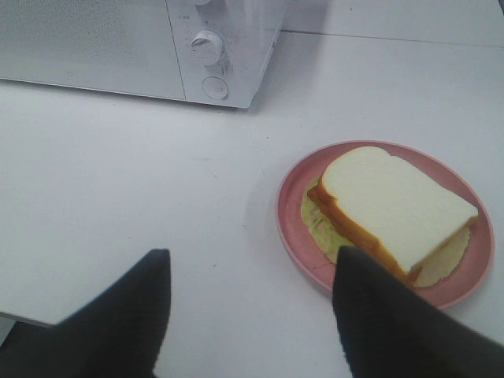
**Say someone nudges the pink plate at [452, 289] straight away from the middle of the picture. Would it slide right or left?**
right

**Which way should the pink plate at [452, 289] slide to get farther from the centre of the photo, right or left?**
right

